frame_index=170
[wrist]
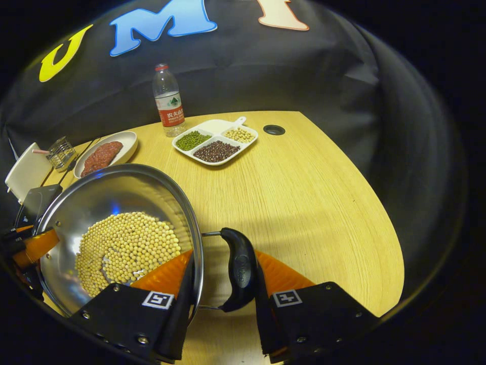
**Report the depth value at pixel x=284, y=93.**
Pixel x=284, y=93 sits about 17.1 inches away.

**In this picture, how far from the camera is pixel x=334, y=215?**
That's 8.2 inches.

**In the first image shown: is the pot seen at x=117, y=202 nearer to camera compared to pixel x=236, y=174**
Yes

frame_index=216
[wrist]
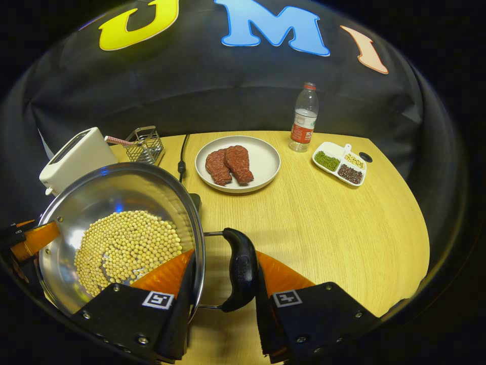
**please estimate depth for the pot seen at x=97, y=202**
6.9 inches from the camera.

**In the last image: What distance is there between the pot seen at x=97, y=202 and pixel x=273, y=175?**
Approximately 13.6 inches.

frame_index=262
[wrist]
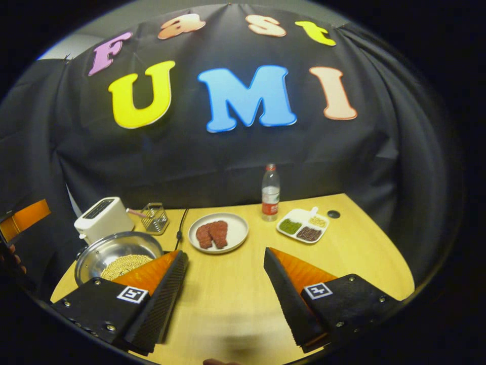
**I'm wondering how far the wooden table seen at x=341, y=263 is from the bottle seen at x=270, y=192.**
The distance is about 13.9 inches.

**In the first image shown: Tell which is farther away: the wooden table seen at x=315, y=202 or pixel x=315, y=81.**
Pixel x=315, y=81, I'd say.

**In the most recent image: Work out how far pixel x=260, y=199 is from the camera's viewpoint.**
Pixel x=260, y=199 sits about 28.1 inches away.

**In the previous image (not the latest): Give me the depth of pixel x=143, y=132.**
Somewhere near 17.9 inches.

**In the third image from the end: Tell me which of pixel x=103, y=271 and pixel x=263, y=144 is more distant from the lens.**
Pixel x=263, y=144 is deeper.

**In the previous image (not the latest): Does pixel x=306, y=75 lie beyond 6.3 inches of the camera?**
Yes

